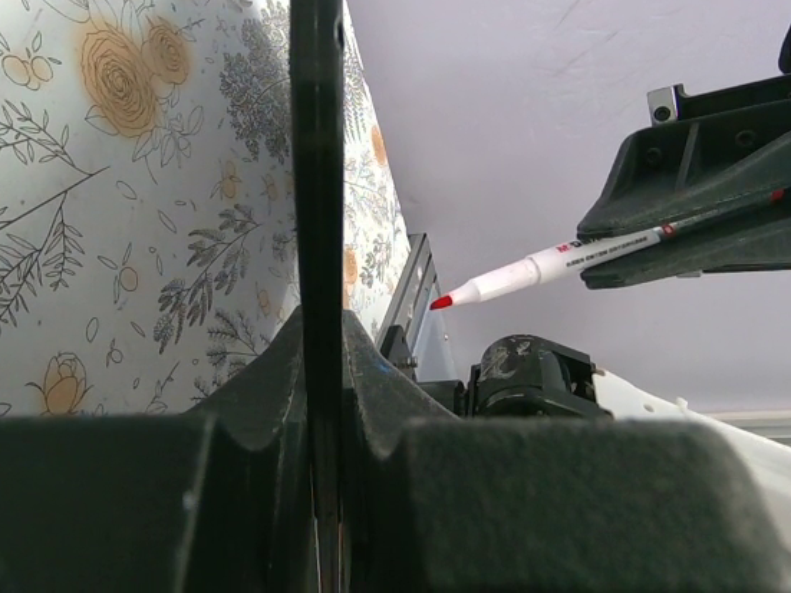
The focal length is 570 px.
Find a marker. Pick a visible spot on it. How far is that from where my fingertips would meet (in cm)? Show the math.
Where the fingertips would meet: at (326, 321), depth: about 14.9 cm
Marker: at (567, 259), depth: about 17.3 cm
Ahead = object depth - fingertip depth = 17.3 - 14.9 = 2.4 cm
Right of the fingertips: about 7.4 cm
Down from the fingertips: about -1.6 cm
Total distance = sqrt(ahead^2 + right^2 + down^2) = sqrt(2.4^2 + 7.4^2 + (-1.6)^2) = 7.9 cm
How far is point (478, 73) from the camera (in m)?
0.57
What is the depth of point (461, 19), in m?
0.55
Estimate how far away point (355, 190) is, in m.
0.47
